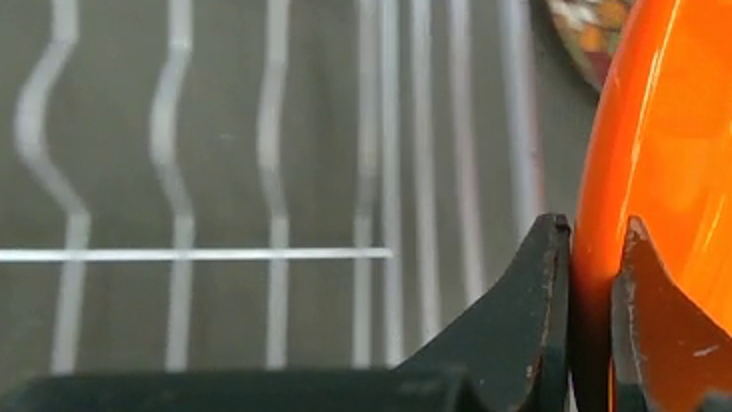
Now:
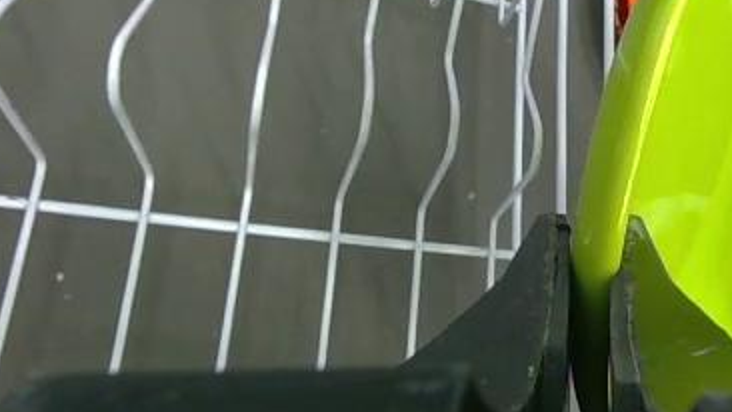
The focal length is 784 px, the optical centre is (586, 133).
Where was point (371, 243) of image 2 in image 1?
[320, 255]
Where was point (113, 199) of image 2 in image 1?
[47, 241]
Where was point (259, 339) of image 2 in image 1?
[213, 358]
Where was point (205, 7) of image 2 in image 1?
[117, 35]
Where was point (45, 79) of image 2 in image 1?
out of view
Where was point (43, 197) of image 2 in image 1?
out of view
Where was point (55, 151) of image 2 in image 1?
out of view
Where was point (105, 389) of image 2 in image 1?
on the gripper
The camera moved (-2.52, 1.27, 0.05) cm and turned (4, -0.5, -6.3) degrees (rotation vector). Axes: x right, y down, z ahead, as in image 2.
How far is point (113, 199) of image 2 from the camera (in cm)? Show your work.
In image 1: (47, 241)
Lens distortion: too large to triangulate
Depth by eye ≈ 26.0 cm
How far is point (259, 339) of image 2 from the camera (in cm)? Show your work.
In image 1: (213, 358)
Lens distortion: small
With the camera's turn undone = (213, 358) rotated by (-4, 0.5, 6.3) degrees = (188, 374)
Shift in x = 188 - 259 = -71 px
Pixels from centre = 188 - 586 = -398 px
Depth = (focal length * move right - pixels from centre * move ahead) / shift = (784 * (-2.52) - (-398) * 0.05) / (-71) = (-1975.68 - (-19.9)) / (-71) = -1955.78 / (-71) = 27.5 cm
